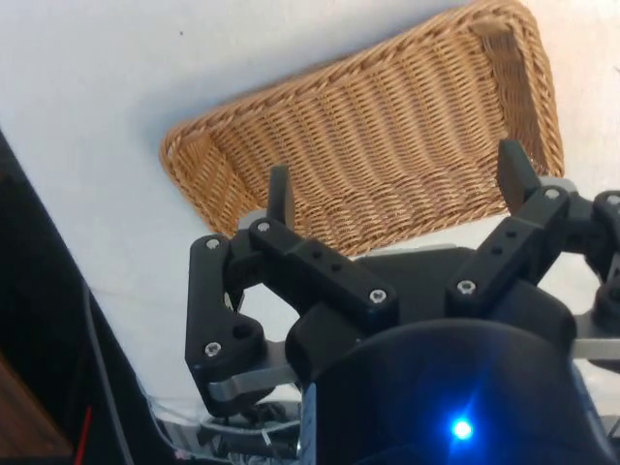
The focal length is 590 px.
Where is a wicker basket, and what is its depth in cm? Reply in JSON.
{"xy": [386, 136], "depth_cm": 51.5}
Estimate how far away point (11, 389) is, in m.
0.936
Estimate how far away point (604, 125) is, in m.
0.533
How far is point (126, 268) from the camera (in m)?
0.662
